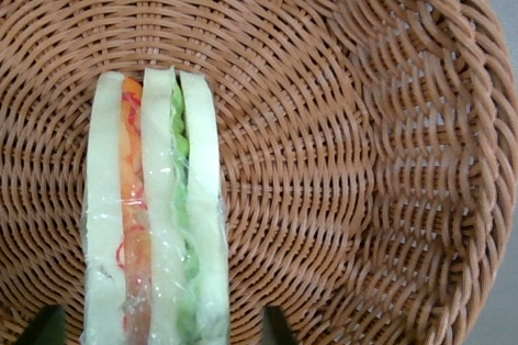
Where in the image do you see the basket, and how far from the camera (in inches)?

(370, 134), 8.0 inches

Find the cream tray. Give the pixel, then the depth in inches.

No cream tray in view, so I can't say.

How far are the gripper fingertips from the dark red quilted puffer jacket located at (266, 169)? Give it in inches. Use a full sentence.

I can't spot any dark red quilted puffer jacket.

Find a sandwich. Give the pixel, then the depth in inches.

(155, 277), 5.3 inches

